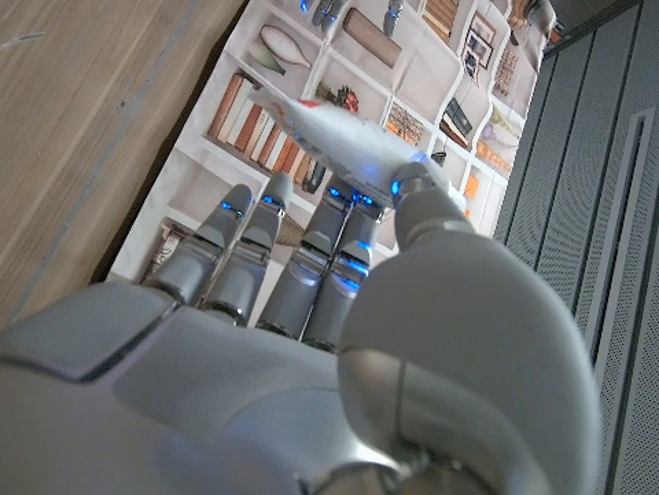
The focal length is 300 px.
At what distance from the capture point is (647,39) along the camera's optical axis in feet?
5.170

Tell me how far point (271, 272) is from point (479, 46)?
0.892 m

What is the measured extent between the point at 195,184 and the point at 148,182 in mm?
83

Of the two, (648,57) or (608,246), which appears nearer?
(608,246)

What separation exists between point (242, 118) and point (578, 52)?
2.237 m

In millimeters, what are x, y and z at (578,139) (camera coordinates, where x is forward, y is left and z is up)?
(1641, -1273, 509)

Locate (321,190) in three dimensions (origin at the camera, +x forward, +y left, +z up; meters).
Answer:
(0.712, 0.019, 0.122)

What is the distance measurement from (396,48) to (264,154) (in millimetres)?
462

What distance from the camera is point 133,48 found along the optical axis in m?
0.325

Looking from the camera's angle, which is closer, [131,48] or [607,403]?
[131,48]

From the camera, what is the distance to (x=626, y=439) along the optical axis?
1000 mm

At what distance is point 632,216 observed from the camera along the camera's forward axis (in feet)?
4.178

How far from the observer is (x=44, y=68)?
0.716 feet

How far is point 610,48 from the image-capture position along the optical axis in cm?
173.3

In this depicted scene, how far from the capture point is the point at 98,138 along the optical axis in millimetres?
335

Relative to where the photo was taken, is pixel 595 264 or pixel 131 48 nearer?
pixel 131 48

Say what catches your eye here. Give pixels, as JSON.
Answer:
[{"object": "tube", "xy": [327, 135]}]

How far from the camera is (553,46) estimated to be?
2079mm
